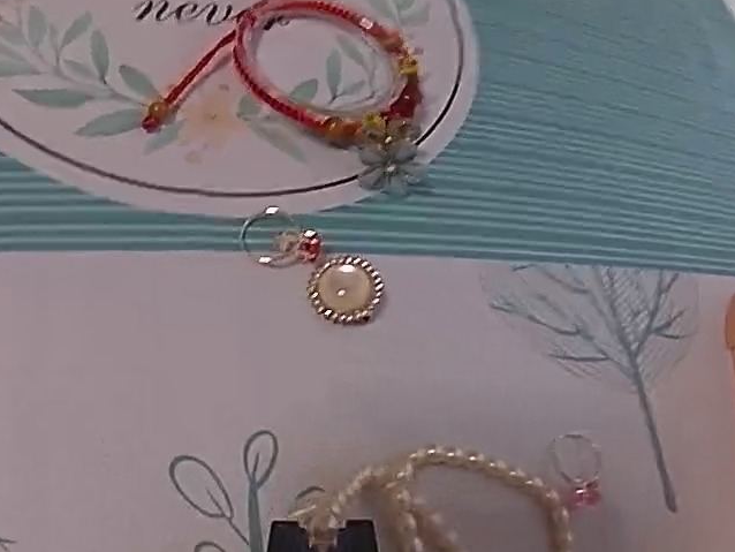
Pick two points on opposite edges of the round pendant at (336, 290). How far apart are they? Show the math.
Real size ≈ 2.1 cm
Edges: (308, 290), (383, 290)
Size in pixels = 383 - 308 = 75 px
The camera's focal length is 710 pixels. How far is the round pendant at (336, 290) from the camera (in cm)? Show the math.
Distance = focal length × real size / size in pixels = 710 × 2.1 / 75 = 19.9 cm
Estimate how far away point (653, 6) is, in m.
0.32
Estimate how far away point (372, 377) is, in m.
0.19
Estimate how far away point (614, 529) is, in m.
0.19
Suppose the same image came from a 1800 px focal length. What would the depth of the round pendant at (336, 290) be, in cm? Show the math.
Distance = focal length × real size / size in pixels = 1800 × 2.1 / 75 = 50.4 cm
